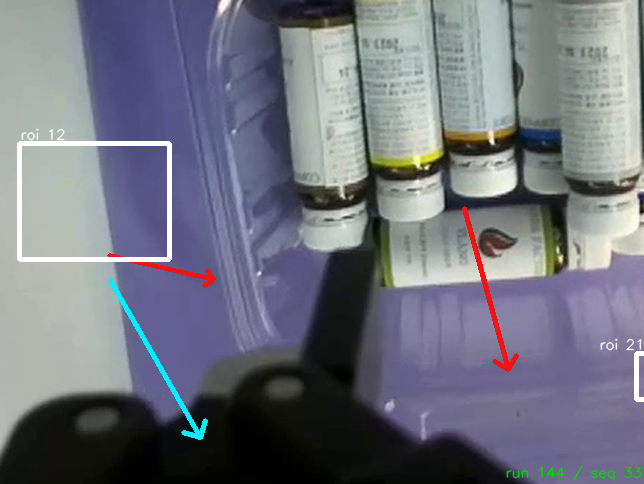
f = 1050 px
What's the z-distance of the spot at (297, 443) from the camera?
0.109 meters

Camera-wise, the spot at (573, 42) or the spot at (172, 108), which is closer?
the spot at (573, 42)

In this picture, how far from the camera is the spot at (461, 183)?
0.332 meters

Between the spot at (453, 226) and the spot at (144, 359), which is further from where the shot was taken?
the spot at (144, 359)

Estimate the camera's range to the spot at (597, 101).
0.295 meters

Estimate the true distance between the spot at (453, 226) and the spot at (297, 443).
0.234 meters

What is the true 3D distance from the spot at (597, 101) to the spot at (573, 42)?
0.019 meters

